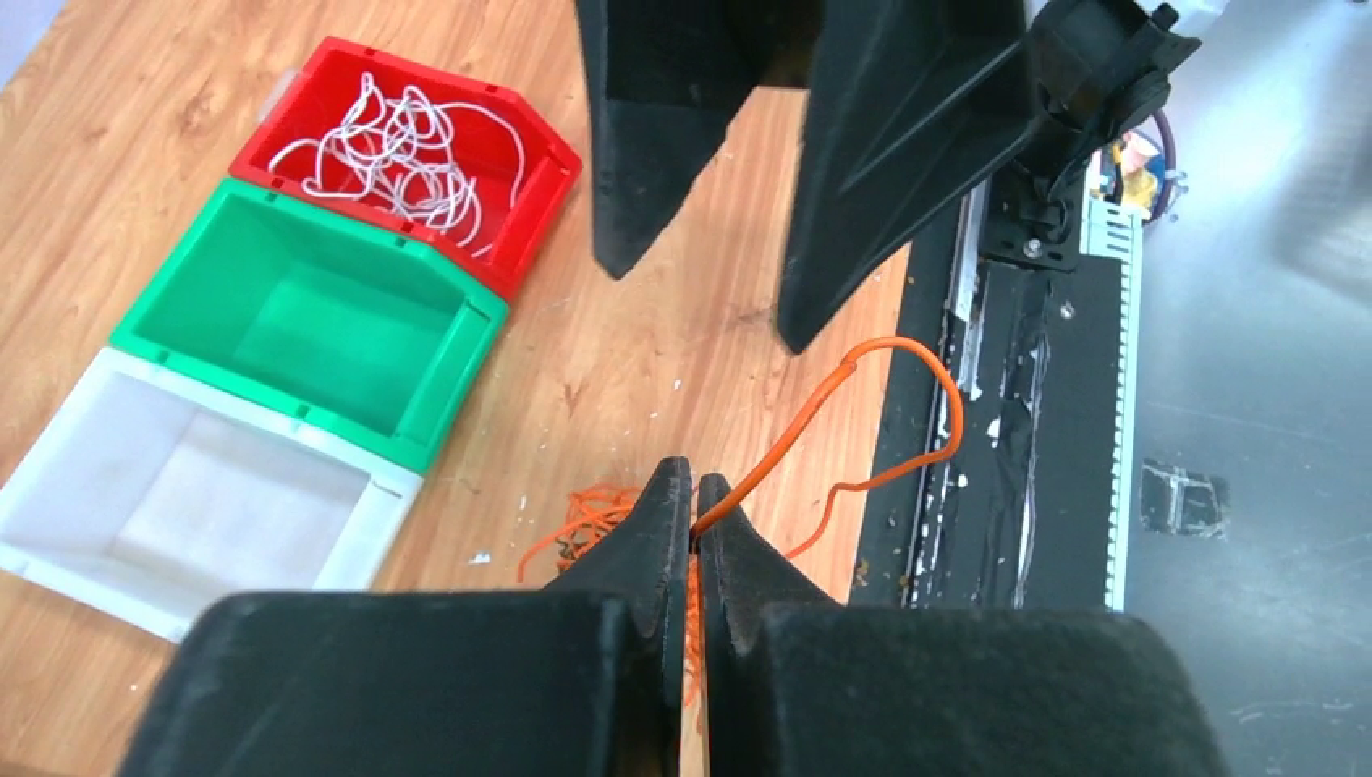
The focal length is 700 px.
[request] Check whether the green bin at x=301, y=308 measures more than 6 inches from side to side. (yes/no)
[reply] No
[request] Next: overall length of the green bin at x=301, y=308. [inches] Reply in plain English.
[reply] Looks like 7.3 inches.
